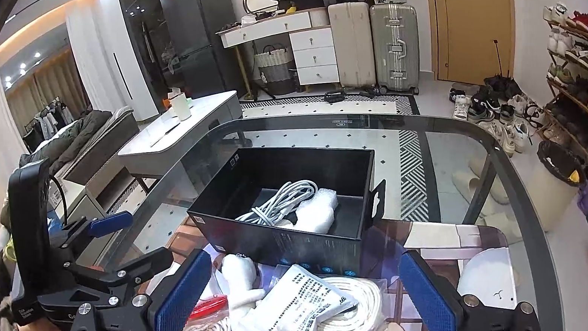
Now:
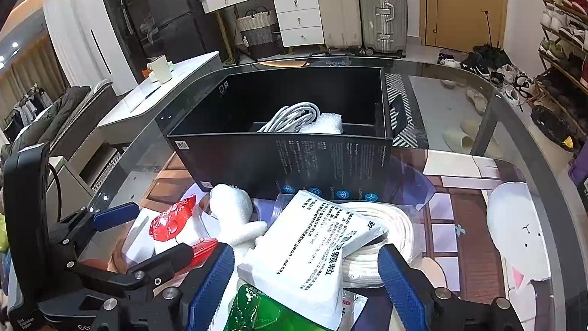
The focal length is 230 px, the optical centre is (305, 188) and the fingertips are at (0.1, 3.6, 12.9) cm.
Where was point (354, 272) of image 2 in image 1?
out of view
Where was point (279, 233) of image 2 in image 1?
[273, 300]
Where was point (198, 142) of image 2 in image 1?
[212, 221]
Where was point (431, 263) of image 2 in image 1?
[396, 327]
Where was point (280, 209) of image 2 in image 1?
[277, 279]
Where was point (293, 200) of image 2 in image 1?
[287, 273]
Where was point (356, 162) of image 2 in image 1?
[334, 252]
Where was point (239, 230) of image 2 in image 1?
[244, 294]
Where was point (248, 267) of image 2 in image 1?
[248, 324]
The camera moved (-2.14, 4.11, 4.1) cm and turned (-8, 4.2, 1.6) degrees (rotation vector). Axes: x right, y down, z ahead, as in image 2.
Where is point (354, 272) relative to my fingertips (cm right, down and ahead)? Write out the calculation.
Match in image 1: out of view, so can't triangulate
Depth: about 12.8 cm
Right of the camera: about 2.9 cm
Down from the camera: about 5.0 cm
Offset = (right, down, depth) - fingertips = (2.9, 5.0, 12.8) - (0.1, 3.6, 12.9) = (2.8, 1.4, -0.1) cm
If I closed now, would that point be between the fingertips? maybe
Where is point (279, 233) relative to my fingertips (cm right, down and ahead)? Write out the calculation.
Match in image 1: (273, 300)
Lens distortion: too large to triangulate
Depth: about 14.4 cm
Right of the camera = (x - centre x) * depth / focal length = (279 - 305) * 14.4 / 230 = -1.6 cm
Down from the camera = (y - centre y) * depth / focal length = (233 - 188) * 14.4 / 230 = 2.8 cm
Offset = (right, down, depth) - fingertips = (-1.6, 2.8, 14.4) - (0.1, 3.6, 12.9) = (-1.7, -0.8, 1.5) cm
If I closed now, would that point be between the fingertips? no
